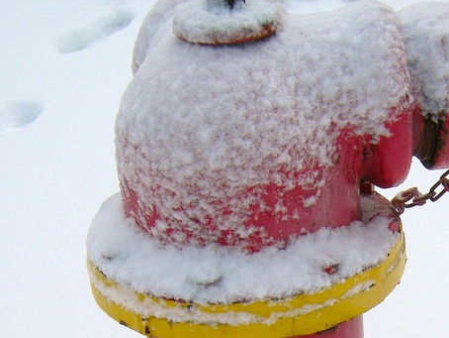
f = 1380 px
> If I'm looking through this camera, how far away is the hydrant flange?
about 139 centimetres
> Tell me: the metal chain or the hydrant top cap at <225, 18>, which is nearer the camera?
the hydrant top cap
